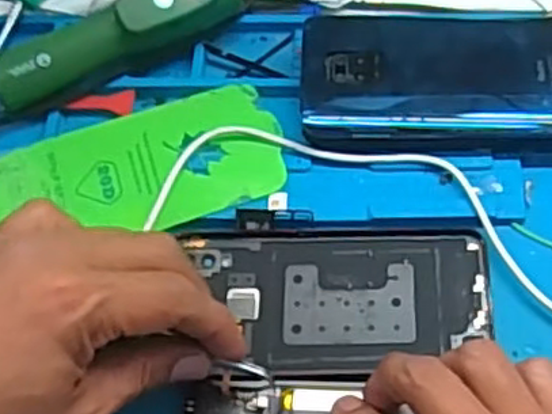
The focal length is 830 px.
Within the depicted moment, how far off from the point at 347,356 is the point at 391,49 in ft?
0.542

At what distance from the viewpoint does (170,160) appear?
0.444m

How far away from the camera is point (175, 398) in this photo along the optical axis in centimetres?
38.0

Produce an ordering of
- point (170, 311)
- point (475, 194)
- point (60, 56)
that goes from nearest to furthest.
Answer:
point (170, 311), point (475, 194), point (60, 56)

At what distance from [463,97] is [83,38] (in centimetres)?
20.1

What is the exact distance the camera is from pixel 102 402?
328 millimetres

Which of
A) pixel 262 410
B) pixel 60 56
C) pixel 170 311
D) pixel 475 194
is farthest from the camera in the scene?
pixel 60 56

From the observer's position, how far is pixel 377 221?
417 millimetres

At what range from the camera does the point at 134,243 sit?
1.113ft

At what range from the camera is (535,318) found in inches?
15.27

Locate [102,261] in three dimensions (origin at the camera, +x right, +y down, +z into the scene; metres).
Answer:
(-0.065, 0.021, 0.325)

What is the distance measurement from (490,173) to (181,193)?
159 millimetres

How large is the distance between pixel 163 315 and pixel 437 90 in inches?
7.64

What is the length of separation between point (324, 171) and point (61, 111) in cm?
14.9

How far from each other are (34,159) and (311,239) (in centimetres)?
15.4

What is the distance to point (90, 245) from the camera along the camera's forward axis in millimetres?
327

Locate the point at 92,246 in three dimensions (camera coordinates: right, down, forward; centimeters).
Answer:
(-6.8, 1.5, 32.7)

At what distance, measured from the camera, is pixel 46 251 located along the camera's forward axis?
31.4 centimetres

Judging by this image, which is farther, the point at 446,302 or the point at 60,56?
the point at 60,56

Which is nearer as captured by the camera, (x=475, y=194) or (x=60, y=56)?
(x=475, y=194)

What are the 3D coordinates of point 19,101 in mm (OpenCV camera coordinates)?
(-132, -55, 458)

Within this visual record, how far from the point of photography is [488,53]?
0.437 meters

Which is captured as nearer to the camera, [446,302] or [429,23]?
[446,302]
